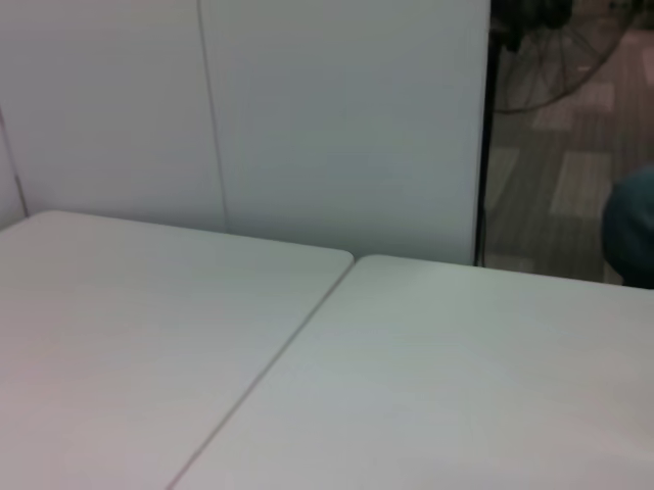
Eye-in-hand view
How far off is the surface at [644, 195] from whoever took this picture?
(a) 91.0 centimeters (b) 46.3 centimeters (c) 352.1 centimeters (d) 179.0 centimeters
a

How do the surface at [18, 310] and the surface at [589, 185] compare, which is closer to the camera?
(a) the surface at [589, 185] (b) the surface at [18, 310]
b

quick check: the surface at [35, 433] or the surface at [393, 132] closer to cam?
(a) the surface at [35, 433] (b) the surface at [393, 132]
a

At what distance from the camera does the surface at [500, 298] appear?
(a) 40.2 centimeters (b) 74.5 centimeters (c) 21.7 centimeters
b

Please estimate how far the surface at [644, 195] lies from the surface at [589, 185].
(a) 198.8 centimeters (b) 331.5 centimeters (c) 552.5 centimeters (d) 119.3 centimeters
a

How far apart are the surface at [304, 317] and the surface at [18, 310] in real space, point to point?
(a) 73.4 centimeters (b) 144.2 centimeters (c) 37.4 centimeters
c

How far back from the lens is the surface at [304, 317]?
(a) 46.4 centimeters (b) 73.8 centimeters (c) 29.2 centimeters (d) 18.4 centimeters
b

